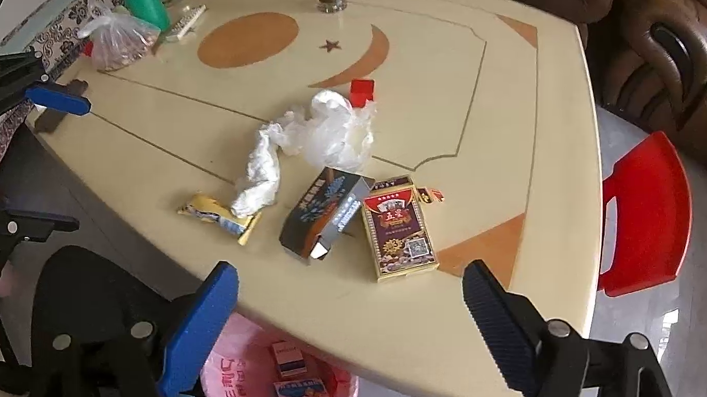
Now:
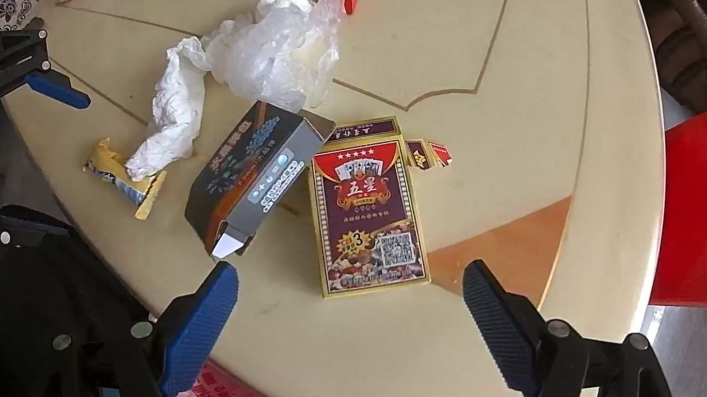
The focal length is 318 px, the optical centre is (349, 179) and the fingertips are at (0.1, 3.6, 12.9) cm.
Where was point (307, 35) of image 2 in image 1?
[356, 127]
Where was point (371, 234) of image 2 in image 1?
[402, 240]
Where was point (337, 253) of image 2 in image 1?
[383, 252]
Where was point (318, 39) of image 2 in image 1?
[359, 128]
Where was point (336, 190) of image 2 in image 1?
[379, 217]
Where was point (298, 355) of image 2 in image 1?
[362, 323]
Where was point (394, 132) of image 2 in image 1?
[409, 183]
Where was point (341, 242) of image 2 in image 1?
[385, 245]
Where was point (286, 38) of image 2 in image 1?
[346, 129]
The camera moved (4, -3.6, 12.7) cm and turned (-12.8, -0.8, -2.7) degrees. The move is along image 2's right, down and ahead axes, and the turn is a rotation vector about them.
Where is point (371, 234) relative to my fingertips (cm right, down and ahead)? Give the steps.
In image 1: (402, 240)
Lens distortion: small
With the camera's turn undone = (402, 240) rotated by (12.8, 0.8, 2.7) degrees = (404, 171)
Shift in y = 171 - 234 = -63 px
Pixels from centre = 171 - 179 = -8 px
Depth = (focal length * move down - pixels from centre * move ahead) / shift = (318 * (-3.6) - (-8) * 12.7) / (-63) = (-1144.8 - (-101.6)) / (-63) = -1043.2 / (-63) = 16.6 cm
Right of the camera = (x - centre x) * depth / focal length = (371 - 349) * 16.6 / 318 = 1.1 cm
Down from the camera = (y - centre y) * depth / focal length = (234 - 179) * 16.6 / 318 = 2.9 cm
Offset = (right, down, depth) - fingertips = (1.1, 2.9, 16.6) - (0.1, 3.6, 12.9) = (1.0, -0.7, 3.7) cm
Between the fingers? no
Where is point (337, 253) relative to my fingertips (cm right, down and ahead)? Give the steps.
In image 1: (383, 252)
Lens distortion: small
With the camera's turn undone = (383, 252) rotated by (12.8, 0.8, 2.7) degrees = (385, 181)
Shift in y = 181 - 253 = -72 px
Pixels from centre = 181 - 179 = 2 px
Depth = (focal length * move down - pixels from centre * move ahead) / shift = (318 * (-3.6) - 2 * 12.7) / (-72) = (-1144.8 - 25.4) / (-72) = -1170.2 / (-72) = 16.3 cm
Right of the camera ~ -0.7 cm
Down from the camera ~ 3.9 cm
Offset = (right, down, depth) - fingertips = (-0.7, 3.9, 16.3) - (0.1, 3.6, 12.9) = (-0.8, 0.3, 3.4) cm
Between the fingers? no
